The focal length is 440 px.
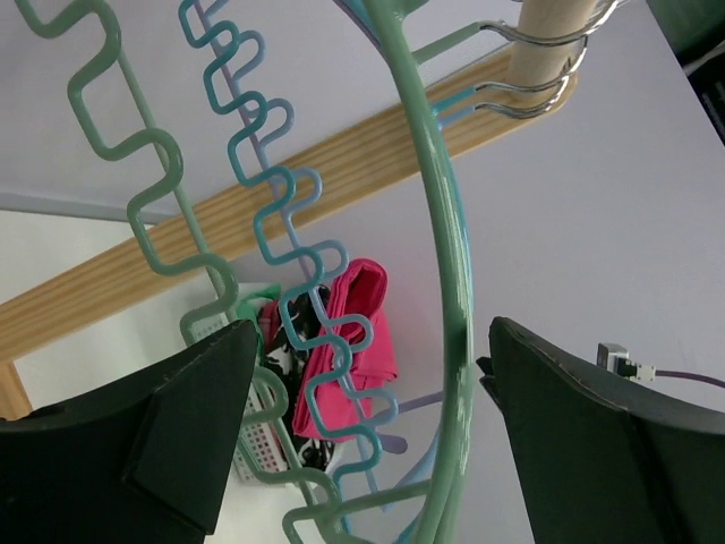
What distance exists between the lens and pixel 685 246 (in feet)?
2.48

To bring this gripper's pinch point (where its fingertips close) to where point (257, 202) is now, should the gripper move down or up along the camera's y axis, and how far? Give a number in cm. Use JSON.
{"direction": "up", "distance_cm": 6.9}

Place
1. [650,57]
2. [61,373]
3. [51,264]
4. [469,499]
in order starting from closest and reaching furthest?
[61,373] → [51,264] → [650,57] → [469,499]

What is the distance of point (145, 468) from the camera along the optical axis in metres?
0.08

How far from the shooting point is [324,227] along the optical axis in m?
0.92

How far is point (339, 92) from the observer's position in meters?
0.71

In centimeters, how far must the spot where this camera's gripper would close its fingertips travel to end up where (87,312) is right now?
31.0

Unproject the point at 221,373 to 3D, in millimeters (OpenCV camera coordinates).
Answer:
(-39, 27, 118)

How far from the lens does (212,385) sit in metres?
0.11

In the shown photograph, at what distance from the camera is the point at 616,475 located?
0.07 metres

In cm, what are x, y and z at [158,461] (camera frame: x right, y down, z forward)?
(-4.0, 3.6, 8.4)

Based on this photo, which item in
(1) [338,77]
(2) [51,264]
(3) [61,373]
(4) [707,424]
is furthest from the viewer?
(1) [338,77]

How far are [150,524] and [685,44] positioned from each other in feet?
8.78

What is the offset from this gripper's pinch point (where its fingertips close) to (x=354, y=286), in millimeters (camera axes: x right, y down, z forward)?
(-23, 2, 555)

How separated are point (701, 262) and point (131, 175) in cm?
94.2

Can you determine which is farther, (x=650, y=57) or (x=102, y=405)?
(x=650, y=57)

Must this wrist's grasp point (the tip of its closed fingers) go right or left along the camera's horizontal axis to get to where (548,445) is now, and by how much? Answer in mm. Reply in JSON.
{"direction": "right", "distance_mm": 41}

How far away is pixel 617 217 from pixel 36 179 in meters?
0.90

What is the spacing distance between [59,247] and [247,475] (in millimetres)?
444

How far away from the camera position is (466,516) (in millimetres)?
872

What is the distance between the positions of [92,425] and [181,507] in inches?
1.57

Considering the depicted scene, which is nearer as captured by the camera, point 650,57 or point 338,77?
point 338,77

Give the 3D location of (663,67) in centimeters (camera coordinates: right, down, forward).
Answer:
(50.7, -35.3, 75.2)

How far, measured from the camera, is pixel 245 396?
138 mm

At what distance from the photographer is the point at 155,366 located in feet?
0.33

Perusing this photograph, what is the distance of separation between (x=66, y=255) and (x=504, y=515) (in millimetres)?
877

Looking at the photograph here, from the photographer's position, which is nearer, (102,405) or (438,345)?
(102,405)
